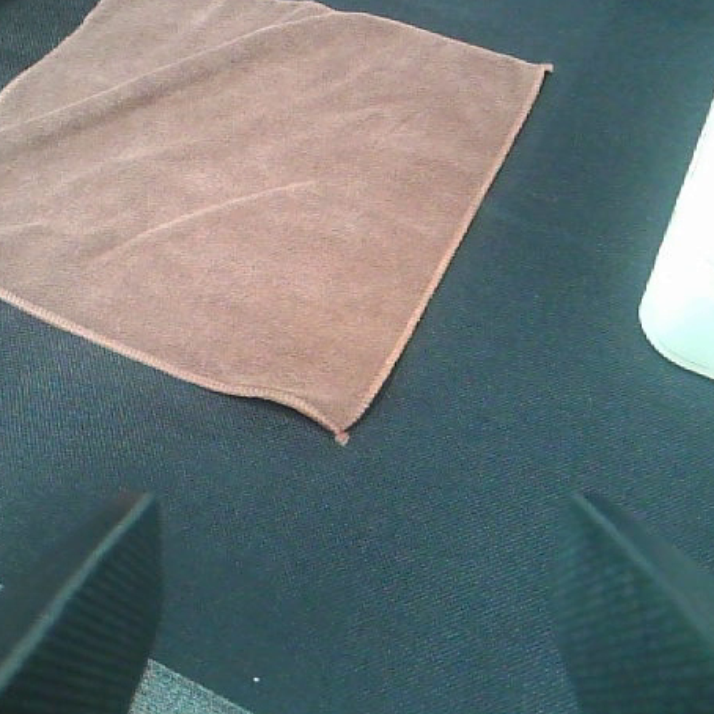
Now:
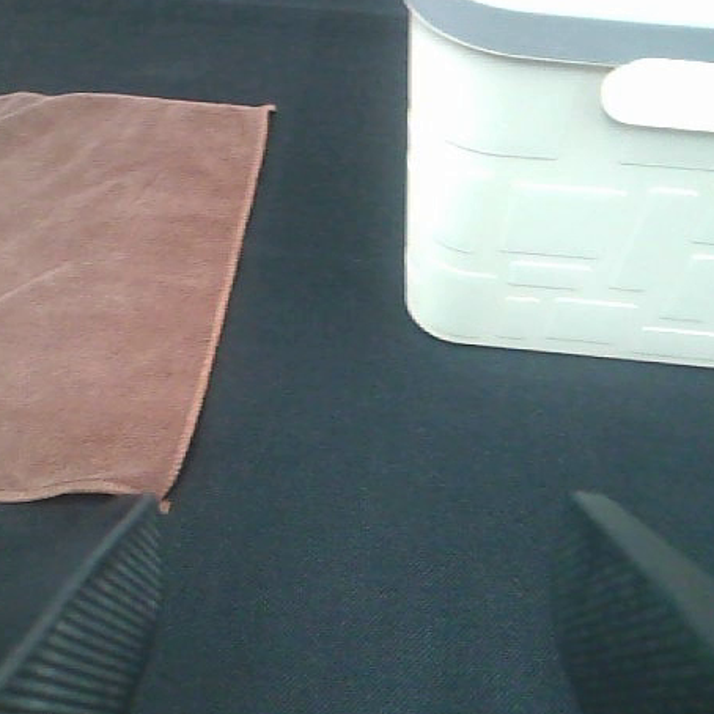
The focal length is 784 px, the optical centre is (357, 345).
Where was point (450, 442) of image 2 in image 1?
[646, 469]
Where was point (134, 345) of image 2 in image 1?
[354, 275]
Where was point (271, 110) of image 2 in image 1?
[548, 71]
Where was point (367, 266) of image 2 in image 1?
[605, 259]
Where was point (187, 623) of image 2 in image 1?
[338, 557]
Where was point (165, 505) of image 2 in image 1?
[344, 438]
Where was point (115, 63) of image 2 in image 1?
out of view
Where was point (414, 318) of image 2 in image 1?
[643, 328]
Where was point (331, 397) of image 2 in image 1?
[531, 383]
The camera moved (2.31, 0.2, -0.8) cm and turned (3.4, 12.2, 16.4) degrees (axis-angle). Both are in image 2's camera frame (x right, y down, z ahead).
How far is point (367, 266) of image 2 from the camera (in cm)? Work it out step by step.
Match in image 1: (605, 259)
Lens distortion: small
Without the rotation = (605, 259) rotated by (-3.4, -12.2, -16.4) degrees = (406, 268)
Parallax in x = 406 − 367 = 39 px
Pixels from centre = 406 − 357 = 49 px
Depth = (focal length × move right − pixels from centre × move ahead) / parallax = (784 × 2.31 − 49 × (-0.8)) / 39 = (1811.04 − (-39.2)) / 39 = 1850.24 / 39 = 47.4 cm
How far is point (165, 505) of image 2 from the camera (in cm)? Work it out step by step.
Match in image 1: (344, 438)
Lens distortion: small
Without the rotation = (344, 438) rotated by (-3.4, -12.2, -16.4) degrees = (210, 512)
Parallax in x = 210 − 165 = 45 px
Pixels from centre = 210 − 357 = -147 px
Depth = (focal length × move right − pixels from centre × move ahead) / parallax = (784 × 2.31 − (-147) × (-0.8)) / 45 = (1811.04 − 117.6) / 45 = 1693.44 / 45 = 37.6 cm
